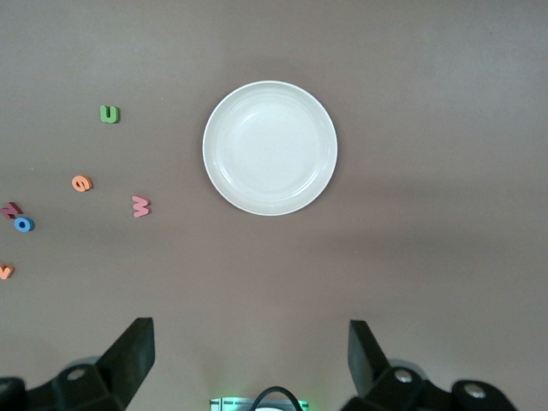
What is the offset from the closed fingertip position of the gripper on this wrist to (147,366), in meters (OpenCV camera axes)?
(-0.044, 0.009, -0.022)

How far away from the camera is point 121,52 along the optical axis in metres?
0.471

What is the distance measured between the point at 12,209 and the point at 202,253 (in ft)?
1.029

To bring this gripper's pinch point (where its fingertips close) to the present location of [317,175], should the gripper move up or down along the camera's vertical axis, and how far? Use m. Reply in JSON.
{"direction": "up", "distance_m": 0.109}

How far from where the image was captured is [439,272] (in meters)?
0.572

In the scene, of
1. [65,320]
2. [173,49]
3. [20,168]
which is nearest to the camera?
[173,49]

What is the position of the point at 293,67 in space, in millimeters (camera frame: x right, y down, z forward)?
(25, -202, 477)

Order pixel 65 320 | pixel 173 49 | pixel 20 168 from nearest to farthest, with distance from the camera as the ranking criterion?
pixel 173 49 → pixel 20 168 → pixel 65 320

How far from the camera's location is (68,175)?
523 millimetres

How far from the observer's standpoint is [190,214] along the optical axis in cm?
54.3

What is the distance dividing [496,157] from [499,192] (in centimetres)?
5.8

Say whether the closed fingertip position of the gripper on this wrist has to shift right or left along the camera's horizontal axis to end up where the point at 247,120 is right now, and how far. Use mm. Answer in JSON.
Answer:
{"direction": "left", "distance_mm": 33}

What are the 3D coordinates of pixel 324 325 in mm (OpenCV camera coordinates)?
(89, 218, 605)

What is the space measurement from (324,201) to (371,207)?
78mm

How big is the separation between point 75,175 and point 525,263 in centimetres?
76.5

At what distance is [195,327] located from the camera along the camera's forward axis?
0.608 meters

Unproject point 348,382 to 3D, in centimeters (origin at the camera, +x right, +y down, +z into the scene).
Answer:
(14.1, 34.3, 64.4)

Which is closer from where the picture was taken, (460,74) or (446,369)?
(460,74)

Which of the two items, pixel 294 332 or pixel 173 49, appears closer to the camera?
pixel 173 49

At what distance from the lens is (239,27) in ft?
1.514

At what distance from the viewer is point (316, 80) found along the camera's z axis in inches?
18.99

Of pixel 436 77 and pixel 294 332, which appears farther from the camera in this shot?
pixel 294 332

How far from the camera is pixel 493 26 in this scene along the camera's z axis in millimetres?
462

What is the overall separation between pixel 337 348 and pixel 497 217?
1.190 ft

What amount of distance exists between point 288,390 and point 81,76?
0.656 m

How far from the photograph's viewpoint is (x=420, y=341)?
614mm

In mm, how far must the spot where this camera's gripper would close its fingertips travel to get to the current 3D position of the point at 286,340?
490
